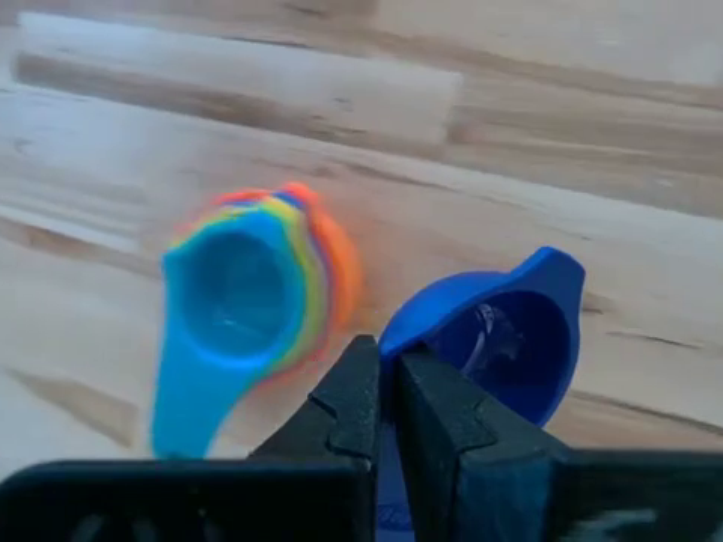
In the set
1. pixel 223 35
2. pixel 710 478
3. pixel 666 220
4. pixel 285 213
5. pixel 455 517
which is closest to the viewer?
pixel 710 478

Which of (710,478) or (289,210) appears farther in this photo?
(289,210)

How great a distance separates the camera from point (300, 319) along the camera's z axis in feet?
0.632

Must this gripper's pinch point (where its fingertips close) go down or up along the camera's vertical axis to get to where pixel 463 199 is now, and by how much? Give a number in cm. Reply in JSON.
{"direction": "up", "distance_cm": 5.4}

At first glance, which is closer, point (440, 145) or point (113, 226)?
point (440, 145)

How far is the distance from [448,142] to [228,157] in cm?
12.1

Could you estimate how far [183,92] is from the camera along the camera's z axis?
0.274 m

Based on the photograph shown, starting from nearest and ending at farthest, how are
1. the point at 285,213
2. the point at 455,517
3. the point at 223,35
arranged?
the point at 455,517 → the point at 285,213 → the point at 223,35

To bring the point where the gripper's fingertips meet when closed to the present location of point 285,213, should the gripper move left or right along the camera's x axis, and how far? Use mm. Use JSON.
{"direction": "left", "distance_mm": 36}

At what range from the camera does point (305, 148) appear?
259mm

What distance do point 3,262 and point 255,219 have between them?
23.8cm

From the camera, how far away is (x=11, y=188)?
0.312 meters

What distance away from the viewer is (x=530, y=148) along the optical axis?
0.759 feet

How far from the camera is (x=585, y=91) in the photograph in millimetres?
224

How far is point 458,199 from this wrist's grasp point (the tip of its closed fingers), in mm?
149

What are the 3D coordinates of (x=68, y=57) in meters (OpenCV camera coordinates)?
(-0.181, -0.132, 0.291)

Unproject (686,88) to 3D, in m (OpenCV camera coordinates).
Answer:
(0.139, -0.078, 0.214)

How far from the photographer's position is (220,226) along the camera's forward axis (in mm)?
198

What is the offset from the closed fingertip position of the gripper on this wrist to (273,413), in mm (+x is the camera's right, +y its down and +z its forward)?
(-56, 63, 169)

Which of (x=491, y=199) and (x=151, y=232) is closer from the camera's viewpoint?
(x=491, y=199)

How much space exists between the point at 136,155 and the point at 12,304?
144mm

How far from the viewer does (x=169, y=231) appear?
0.933 ft

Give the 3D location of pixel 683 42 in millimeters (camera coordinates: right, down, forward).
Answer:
(137, -97, 213)

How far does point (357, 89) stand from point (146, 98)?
128mm

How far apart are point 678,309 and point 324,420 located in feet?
0.702

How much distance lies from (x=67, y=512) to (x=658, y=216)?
245 millimetres

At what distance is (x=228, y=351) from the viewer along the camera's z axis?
20.5 cm
